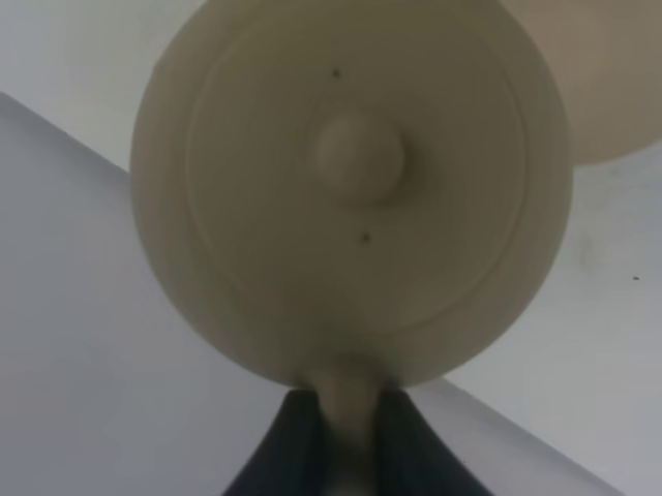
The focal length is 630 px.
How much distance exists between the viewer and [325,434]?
0.344ft

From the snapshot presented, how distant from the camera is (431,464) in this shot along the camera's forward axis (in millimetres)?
90

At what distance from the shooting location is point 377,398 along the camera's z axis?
0.112m

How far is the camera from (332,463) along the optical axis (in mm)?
104

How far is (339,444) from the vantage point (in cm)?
10.4

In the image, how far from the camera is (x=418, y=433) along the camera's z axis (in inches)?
3.89

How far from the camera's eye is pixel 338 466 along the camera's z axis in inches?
4.10

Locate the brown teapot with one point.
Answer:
(352, 176)
